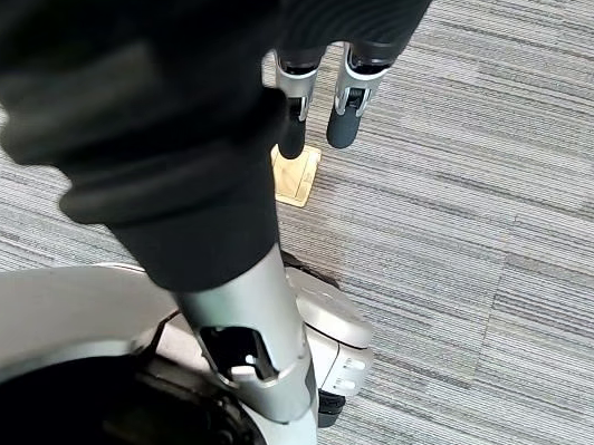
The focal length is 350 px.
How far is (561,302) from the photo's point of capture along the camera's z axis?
0.601 m

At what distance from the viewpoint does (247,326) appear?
0.262 feet

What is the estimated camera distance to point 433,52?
647 millimetres

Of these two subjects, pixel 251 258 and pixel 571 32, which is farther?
pixel 571 32

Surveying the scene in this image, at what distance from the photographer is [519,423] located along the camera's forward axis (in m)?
0.582

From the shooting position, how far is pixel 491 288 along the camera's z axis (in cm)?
60.4

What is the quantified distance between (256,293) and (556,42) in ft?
2.574

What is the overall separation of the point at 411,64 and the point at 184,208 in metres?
0.679

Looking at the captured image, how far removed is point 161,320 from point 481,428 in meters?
0.643

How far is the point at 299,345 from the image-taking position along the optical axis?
119 millimetres

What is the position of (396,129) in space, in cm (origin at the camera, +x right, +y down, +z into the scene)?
(16.7, -15.6, 63.3)

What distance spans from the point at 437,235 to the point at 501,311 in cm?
15.5

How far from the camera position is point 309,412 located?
146 millimetres

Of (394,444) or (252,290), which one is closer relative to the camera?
(252,290)

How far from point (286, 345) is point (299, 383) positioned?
2.5 centimetres

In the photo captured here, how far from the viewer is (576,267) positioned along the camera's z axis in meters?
0.607

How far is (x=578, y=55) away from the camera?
2.123 feet

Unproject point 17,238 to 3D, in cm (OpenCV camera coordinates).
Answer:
(-49.7, 2.7, 57.8)

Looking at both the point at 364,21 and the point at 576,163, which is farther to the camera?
the point at 576,163

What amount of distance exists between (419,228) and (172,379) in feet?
1.834

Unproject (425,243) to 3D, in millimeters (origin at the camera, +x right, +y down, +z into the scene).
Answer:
(211, 36, 612)
